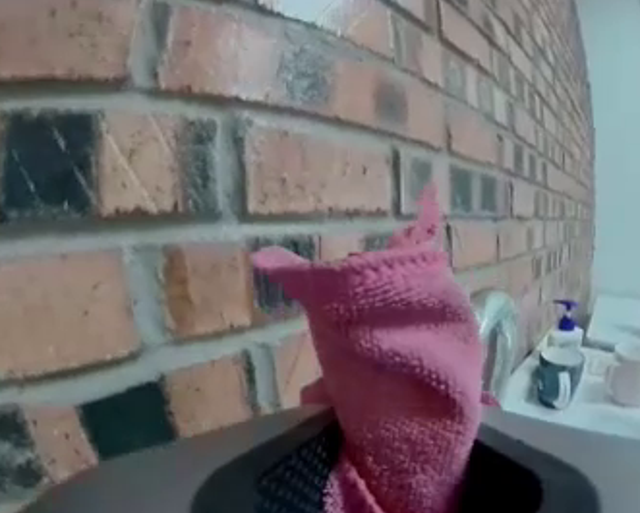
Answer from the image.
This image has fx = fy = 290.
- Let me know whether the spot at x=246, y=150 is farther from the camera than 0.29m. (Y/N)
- N
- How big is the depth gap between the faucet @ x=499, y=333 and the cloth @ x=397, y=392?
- The additional distance from the camera to the faucet @ x=499, y=333, beyond the cloth @ x=397, y=392, is 0.125m.
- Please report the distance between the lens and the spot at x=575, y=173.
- Along the camera's viewing axis, the spot at x=575, y=173 is 0.636m out.
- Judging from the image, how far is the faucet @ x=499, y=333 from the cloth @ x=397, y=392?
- Straight-line distance, the faucet @ x=499, y=333 to the cloth @ x=397, y=392: 0.173m.
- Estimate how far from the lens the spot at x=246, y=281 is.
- The camera depth at the spot at x=246, y=281 is 0.161m.
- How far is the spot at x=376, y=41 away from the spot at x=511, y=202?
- Straight-line distance, the spot at x=376, y=41 to the spot at x=511, y=202: 0.295m.
